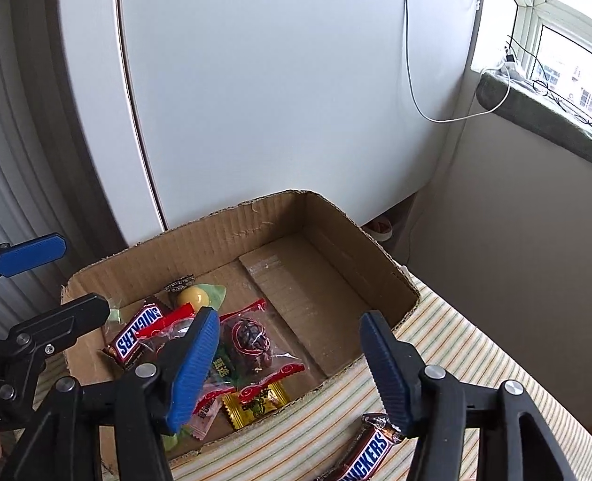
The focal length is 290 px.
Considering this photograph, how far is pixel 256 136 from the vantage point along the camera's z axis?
0.886 ft

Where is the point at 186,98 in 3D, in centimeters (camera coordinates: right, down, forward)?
(-8.6, -11.3, 19.9)

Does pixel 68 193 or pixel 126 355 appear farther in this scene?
pixel 68 193

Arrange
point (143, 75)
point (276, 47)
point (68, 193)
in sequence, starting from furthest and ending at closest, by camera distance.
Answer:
point (68, 193), point (276, 47), point (143, 75)

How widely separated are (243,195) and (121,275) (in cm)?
15.3

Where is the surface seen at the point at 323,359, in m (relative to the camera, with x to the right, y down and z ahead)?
(0.023, 0.097, 0.223)

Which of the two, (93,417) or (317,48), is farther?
(317,48)

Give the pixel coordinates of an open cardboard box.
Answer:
(360, 225)

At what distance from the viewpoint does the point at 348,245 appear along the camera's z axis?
0.27 metres

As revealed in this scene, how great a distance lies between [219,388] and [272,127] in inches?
9.60

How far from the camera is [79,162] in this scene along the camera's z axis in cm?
26.5

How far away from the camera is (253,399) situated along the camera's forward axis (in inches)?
7.61

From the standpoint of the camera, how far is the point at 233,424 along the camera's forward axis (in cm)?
18.0

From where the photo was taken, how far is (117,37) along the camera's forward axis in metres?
0.13

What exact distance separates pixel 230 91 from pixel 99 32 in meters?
0.13

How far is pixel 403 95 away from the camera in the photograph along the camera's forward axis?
1.255 feet

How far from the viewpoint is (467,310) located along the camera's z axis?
2.269ft

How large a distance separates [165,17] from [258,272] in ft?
0.79

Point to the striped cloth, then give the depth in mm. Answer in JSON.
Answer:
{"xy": [449, 319], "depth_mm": 254}
